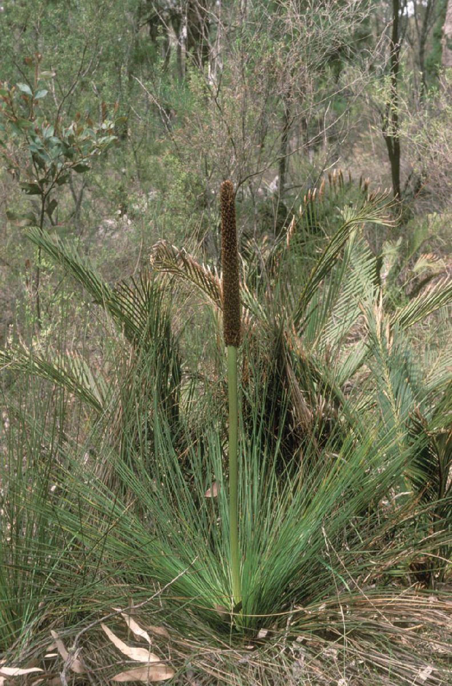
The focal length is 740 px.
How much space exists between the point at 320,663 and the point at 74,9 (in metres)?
7.80

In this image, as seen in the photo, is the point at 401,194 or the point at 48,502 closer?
the point at 48,502

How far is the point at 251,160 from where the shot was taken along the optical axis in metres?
6.96

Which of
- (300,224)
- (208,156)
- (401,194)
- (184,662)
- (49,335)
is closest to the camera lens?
(184,662)

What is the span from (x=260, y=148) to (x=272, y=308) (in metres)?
4.10

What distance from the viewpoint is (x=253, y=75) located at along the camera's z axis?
6.21 meters

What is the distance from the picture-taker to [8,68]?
7.61 meters

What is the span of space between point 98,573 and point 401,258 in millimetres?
6190

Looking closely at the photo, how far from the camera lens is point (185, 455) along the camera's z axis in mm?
2572

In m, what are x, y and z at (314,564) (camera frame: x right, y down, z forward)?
(0.24, 0.60, 2.01)

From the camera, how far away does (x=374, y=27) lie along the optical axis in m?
18.7

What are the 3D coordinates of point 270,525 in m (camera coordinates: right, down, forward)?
(0.14, 0.56, 2.25)

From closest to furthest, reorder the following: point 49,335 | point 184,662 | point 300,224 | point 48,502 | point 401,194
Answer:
point 184,662, point 48,502, point 49,335, point 300,224, point 401,194

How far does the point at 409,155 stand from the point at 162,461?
277 inches

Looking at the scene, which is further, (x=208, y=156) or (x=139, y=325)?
(x=208, y=156)

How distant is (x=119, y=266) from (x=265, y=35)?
227 cm

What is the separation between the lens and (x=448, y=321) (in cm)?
424

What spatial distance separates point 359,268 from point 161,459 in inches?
80.4

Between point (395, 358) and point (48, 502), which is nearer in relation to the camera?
point (48, 502)

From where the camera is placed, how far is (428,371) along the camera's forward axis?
133 inches

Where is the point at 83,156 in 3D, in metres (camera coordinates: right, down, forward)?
(-0.85, -1.11, 4.43)

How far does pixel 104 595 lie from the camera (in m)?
1.79

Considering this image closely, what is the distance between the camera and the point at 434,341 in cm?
394
